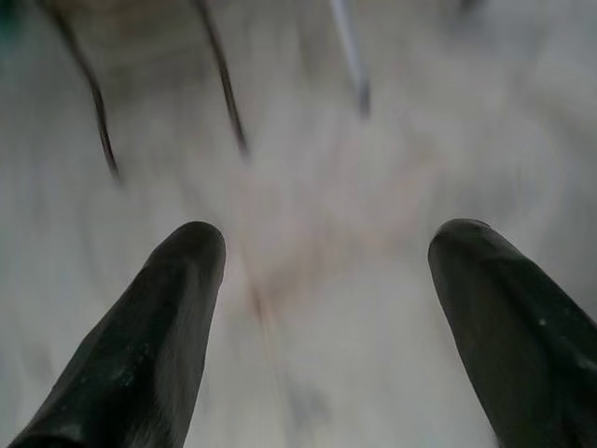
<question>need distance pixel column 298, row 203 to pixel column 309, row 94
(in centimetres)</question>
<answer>Approx. 30.6 centimetres.</answer>
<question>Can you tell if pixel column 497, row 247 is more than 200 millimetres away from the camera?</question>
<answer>No.</answer>
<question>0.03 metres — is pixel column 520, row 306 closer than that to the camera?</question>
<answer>No.</answer>
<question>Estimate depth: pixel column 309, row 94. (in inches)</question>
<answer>Approx. 38.2 inches.</answer>
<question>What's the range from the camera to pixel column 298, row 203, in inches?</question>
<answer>Approx. 33.9 inches.</answer>
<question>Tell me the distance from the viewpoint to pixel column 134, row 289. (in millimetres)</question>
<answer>Approx. 68 millimetres.</answer>
